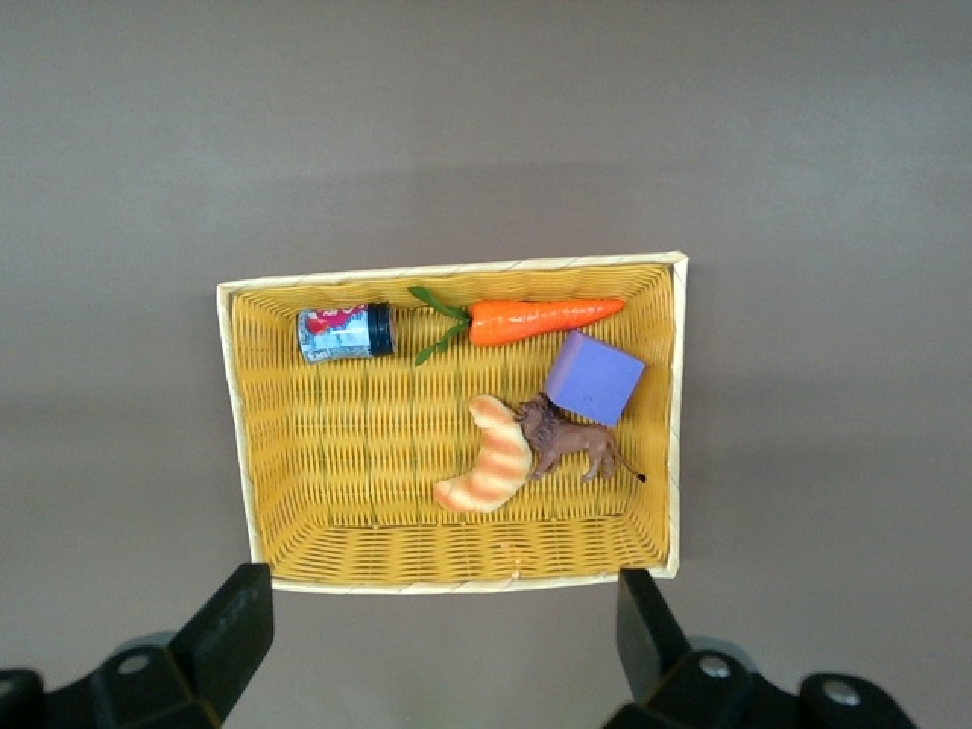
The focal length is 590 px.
fingertips to the croissant at (504, 459), forward component along the gripper's axis only in inches? Round it.
Answer: About 15 inches.
To grab the yellow basket at (345, 441), do I steer left or right?
Answer: Left.
Give the along-axis distance from the fingertip plane to the yellow basket at (345, 441). Give it in inches. Round it.
Answer: About 16 inches.
Is the croissant at (504, 459) right of the gripper or left of it?
Answer: Right.
